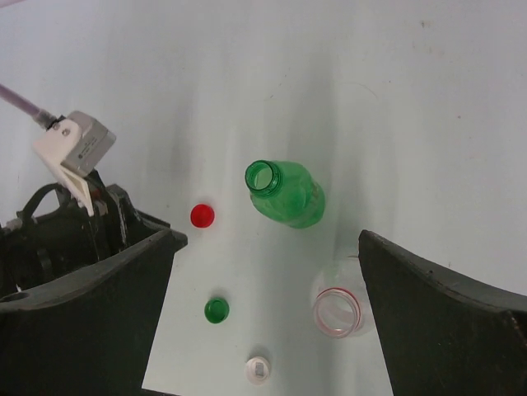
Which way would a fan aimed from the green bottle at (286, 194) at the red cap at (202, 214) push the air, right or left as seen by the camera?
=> Left.
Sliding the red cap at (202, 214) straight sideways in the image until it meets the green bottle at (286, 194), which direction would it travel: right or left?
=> Right.
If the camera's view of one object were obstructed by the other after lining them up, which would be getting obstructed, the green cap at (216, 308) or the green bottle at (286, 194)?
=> The green cap.
